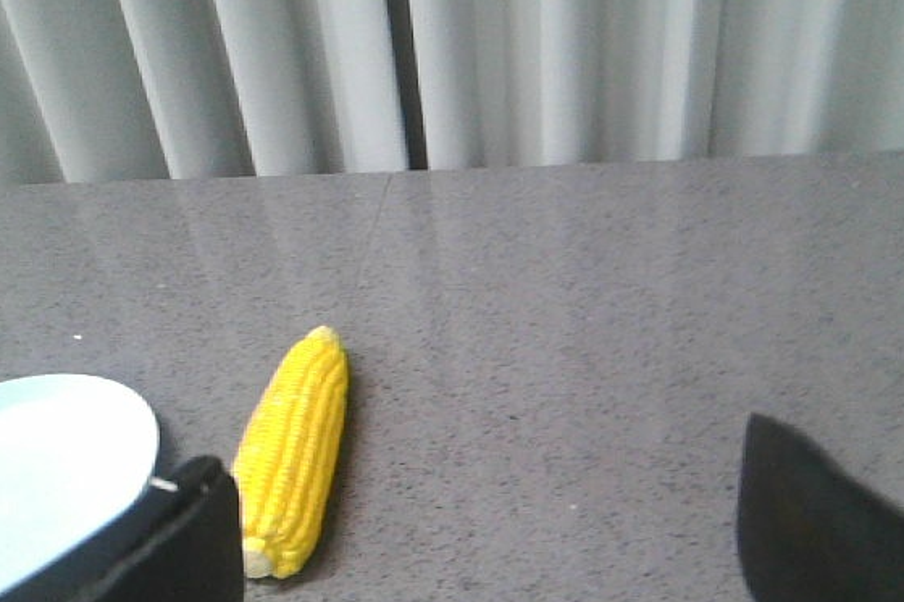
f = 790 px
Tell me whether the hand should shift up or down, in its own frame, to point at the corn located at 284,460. Down
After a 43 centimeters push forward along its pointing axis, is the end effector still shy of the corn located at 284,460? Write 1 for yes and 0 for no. 0
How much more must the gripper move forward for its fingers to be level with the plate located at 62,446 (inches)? 12 inches
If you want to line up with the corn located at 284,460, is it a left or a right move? Left
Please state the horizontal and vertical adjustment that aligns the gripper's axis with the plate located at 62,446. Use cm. Left 25 centimeters / down 18 centimeters
